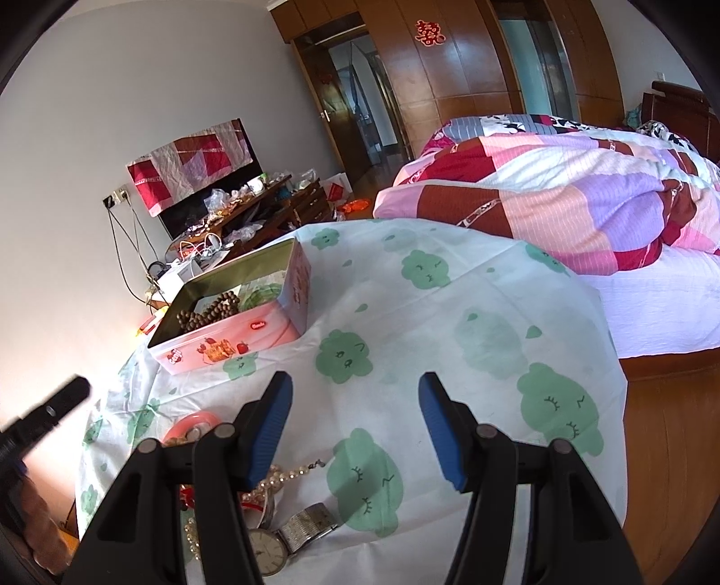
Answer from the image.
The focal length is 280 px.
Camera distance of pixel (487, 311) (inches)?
7.8 in
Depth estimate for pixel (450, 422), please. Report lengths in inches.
3.1 in
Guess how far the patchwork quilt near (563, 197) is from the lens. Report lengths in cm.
35.9 cm
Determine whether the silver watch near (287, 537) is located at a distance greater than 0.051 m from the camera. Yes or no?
yes
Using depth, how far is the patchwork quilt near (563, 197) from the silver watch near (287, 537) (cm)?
58.9 cm
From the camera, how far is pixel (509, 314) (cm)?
18.6 cm
